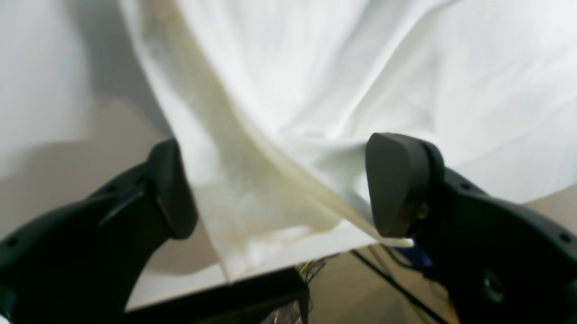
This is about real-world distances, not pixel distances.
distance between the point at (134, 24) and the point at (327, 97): 0.093 meters
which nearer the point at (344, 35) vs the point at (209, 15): the point at (209, 15)
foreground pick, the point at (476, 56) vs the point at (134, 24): the point at (134, 24)
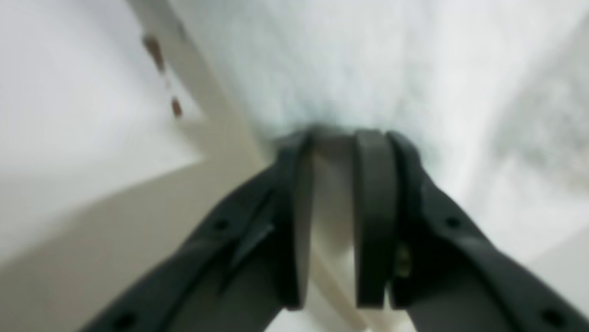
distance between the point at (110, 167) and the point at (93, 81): 0.025 meters
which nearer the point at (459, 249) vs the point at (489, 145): the point at (459, 249)
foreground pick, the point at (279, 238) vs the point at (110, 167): the point at (279, 238)
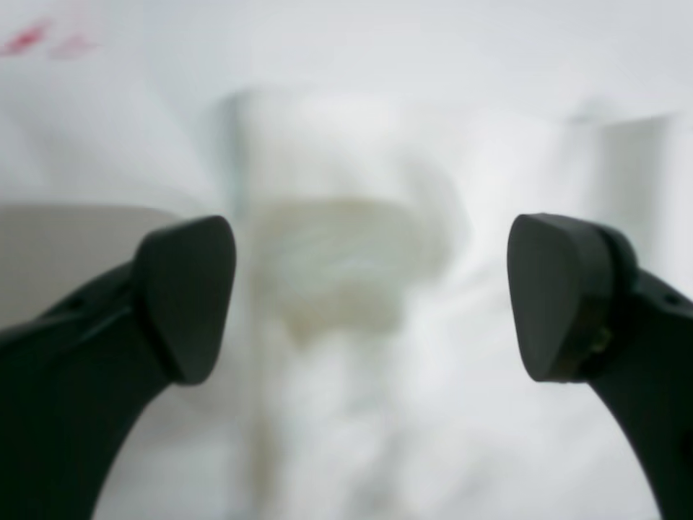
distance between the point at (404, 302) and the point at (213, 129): 0.091 meters
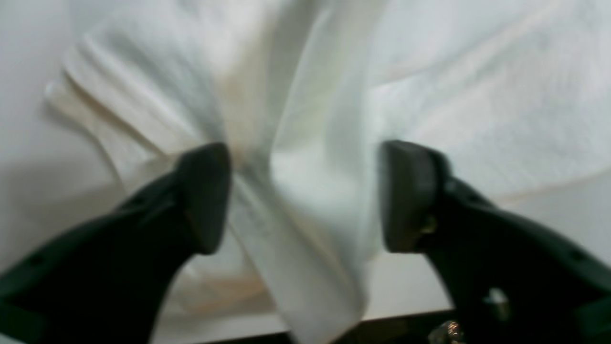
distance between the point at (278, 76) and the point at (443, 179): 0.091 meters
